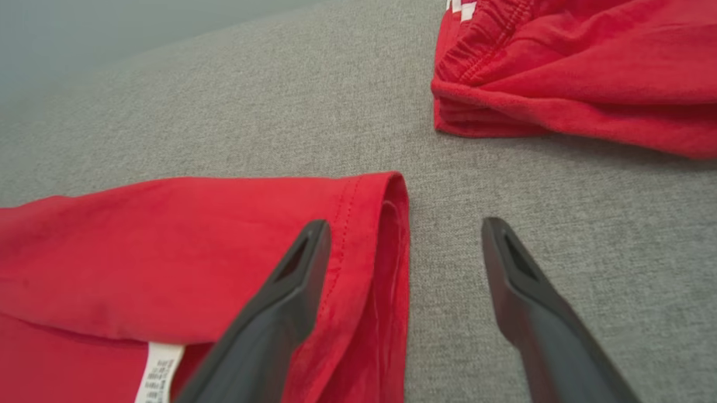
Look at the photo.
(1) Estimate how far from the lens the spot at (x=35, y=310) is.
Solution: Looks like 0.183 m.
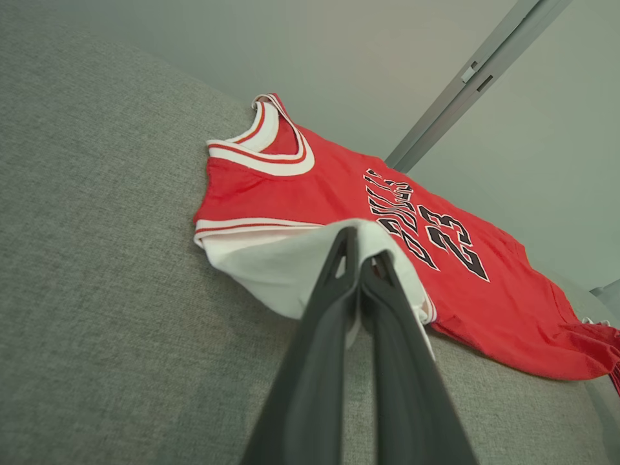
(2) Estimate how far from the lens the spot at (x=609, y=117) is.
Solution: Looks like 0.548 m.
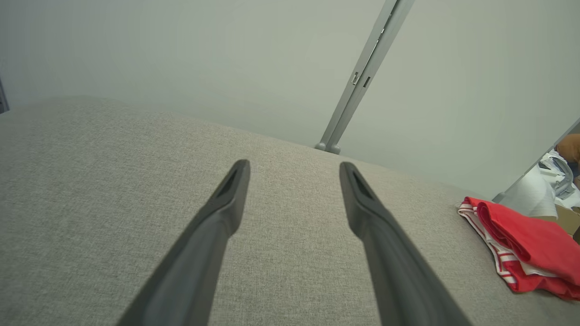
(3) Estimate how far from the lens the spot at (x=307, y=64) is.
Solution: Looks like 0.618 m.
